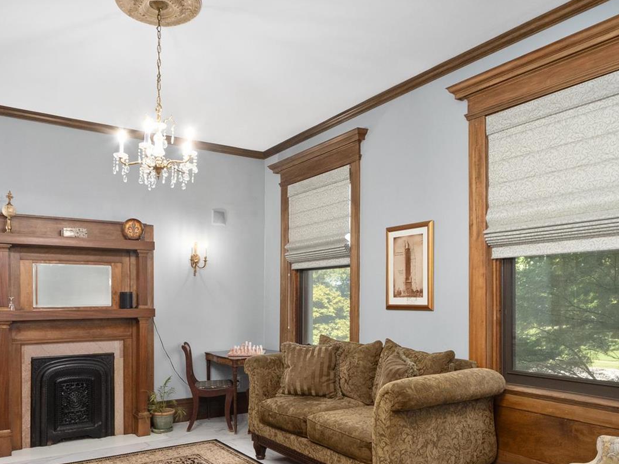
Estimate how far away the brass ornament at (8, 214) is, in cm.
411.7
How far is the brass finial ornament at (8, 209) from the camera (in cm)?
411.7
